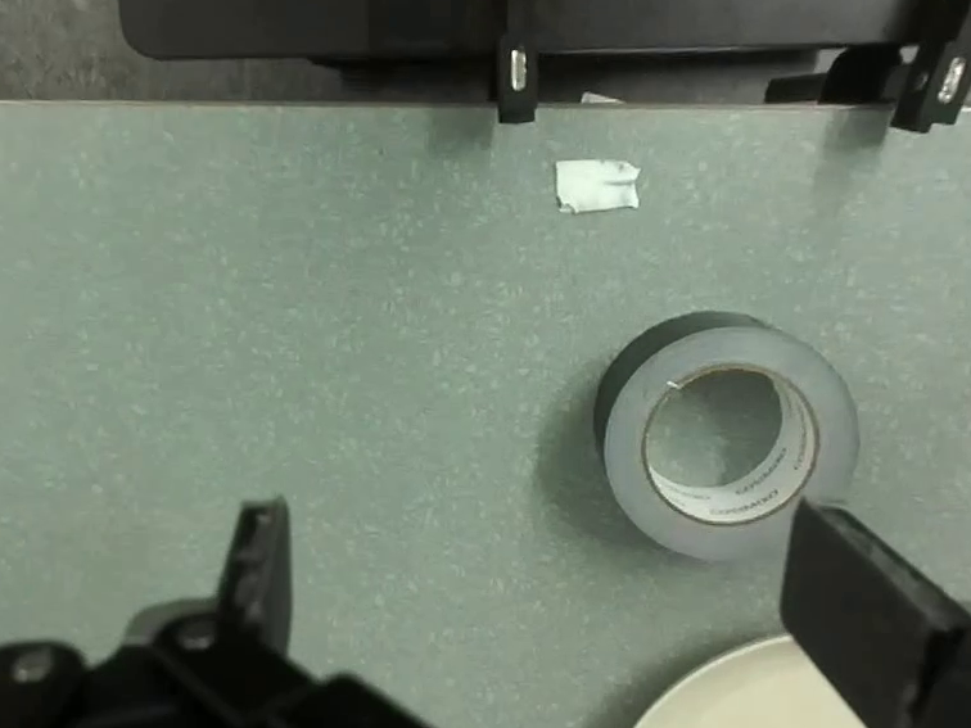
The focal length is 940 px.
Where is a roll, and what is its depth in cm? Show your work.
Position in the image: (716, 521)
Opposite edges: (627, 514), (814, 351)
Size in the image = sqrt((814 - 627)^2 + (514 - 351)^2) = 248 px
True size ≈ 11.8 cm
Depth = focal length * true size / size in the image = 940 * 11.8 / 248 = 44.7 cm
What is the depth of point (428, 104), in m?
0.49
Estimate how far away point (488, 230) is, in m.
0.50
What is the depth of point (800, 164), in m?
0.47
